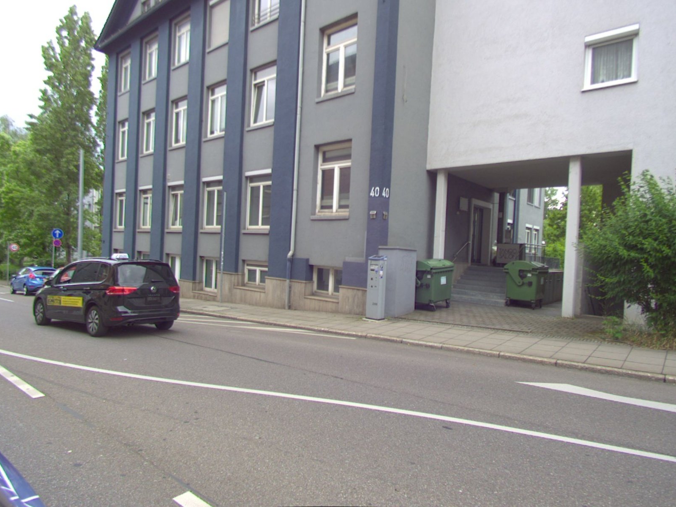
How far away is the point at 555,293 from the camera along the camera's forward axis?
50.5 ft

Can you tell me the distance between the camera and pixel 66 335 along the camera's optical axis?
8.90 meters

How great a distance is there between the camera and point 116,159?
938 inches

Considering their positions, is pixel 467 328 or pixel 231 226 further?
pixel 231 226

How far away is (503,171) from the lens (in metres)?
14.5

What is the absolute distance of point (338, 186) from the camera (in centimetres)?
1341

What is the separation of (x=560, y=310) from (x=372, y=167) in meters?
7.27

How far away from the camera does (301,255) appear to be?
14.0 metres

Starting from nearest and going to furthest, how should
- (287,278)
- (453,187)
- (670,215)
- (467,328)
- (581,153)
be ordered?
1. (670,215)
2. (467,328)
3. (581,153)
4. (287,278)
5. (453,187)

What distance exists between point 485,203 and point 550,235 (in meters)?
43.3

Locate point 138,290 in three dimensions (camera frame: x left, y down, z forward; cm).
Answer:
(386, 68, 807)

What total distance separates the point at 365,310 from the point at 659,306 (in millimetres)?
6653

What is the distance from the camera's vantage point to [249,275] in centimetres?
1629

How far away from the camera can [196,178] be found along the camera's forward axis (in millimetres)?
17963

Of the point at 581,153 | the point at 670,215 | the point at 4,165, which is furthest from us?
the point at 4,165

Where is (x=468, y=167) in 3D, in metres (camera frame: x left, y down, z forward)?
(-4.12, -2.63, 13.42)

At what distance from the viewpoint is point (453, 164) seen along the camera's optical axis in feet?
43.5

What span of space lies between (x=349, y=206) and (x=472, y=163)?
4.03 m

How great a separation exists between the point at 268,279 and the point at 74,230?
25.0 meters

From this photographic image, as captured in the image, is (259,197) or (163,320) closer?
(163,320)

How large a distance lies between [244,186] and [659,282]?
42.3 feet

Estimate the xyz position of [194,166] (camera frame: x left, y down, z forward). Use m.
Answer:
(6.24, -3.65, 18.15)

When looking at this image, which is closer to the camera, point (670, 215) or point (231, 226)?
point (670, 215)
